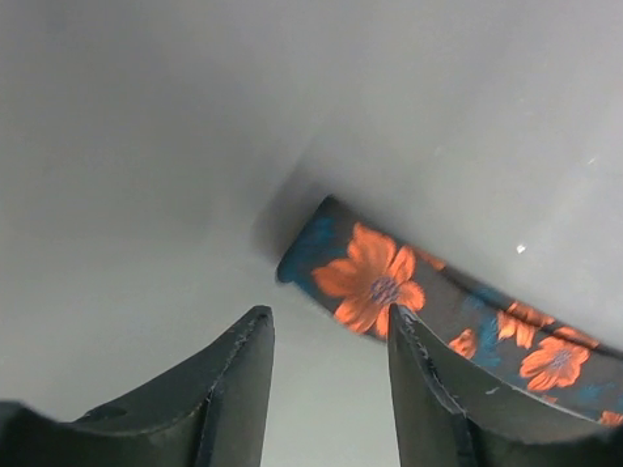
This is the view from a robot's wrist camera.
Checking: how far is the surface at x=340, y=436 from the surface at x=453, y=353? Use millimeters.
141 millimeters.
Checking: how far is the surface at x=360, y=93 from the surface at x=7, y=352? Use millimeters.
144 millimeters.
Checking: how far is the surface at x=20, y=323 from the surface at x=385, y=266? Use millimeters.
121 millimeters.
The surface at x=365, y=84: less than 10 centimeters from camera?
No.
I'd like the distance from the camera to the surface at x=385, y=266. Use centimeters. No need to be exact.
18 centimeters.
